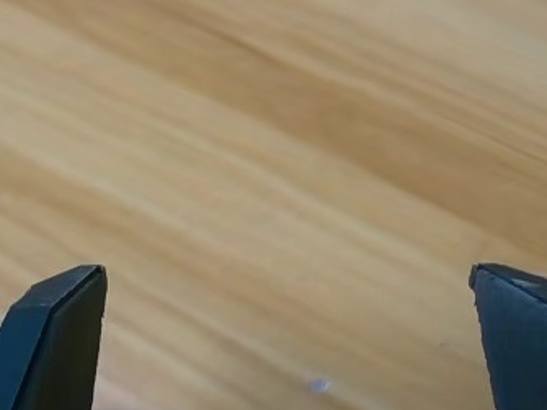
Query: Work out how far the surface at (151, 399) is from the camera's viewpoint.
Result: 8.4 inches.
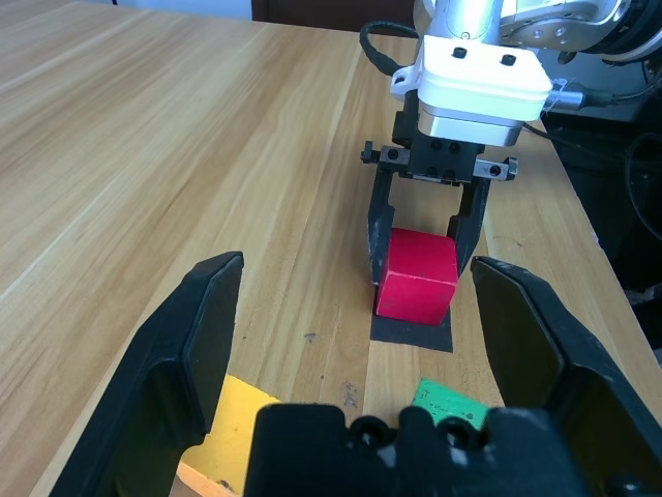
Query: Work out how far the surface at (504, 156) is from the camera's viewpoint.
Result: 16.4 inches.
